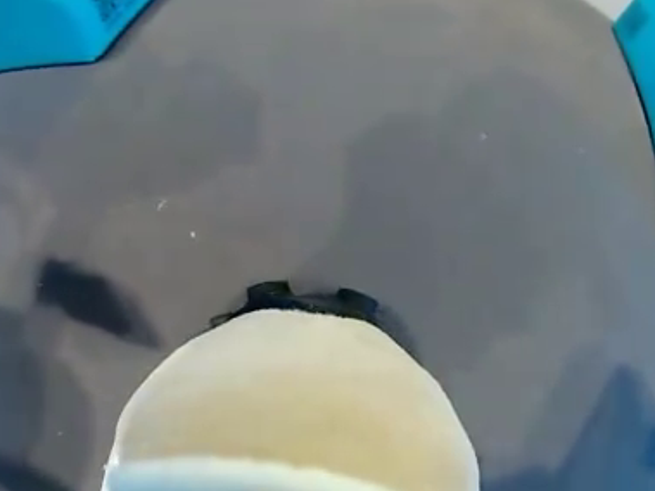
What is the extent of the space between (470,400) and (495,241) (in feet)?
0.242

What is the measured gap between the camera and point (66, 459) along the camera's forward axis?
0.113 meters

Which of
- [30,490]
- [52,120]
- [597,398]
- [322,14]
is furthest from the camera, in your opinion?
[322,14]

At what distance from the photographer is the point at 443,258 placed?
15.5 centimetres

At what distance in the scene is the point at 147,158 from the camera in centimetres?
15.9

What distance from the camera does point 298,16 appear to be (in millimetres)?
197

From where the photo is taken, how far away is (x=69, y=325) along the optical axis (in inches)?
5.20

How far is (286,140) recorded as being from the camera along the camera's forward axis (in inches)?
6.54

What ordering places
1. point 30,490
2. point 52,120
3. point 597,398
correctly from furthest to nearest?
point 52,120
point 597,398
point 30,490

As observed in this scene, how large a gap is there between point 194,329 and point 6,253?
4.82 inches

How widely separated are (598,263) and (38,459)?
0.312 metres

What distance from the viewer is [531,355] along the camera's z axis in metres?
0.146

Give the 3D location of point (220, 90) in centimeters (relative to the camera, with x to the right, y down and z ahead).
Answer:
(-5.3, -8.3, 17.4)

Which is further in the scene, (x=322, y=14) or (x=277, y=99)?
(x=322, y=14)

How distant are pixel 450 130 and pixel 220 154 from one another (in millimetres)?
115

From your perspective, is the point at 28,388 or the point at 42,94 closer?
the point at 28,388

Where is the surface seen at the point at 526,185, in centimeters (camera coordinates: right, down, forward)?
(10.5, -3.6, 17.3)

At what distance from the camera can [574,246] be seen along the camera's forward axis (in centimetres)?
16.6

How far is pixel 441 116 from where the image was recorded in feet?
0.589

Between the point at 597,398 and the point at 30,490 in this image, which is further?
the point at 597,398

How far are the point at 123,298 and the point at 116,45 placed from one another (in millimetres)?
172

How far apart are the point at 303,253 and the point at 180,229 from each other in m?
0.054

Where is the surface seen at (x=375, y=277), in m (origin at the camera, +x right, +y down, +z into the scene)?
(0.020, 0.013, 0.150)
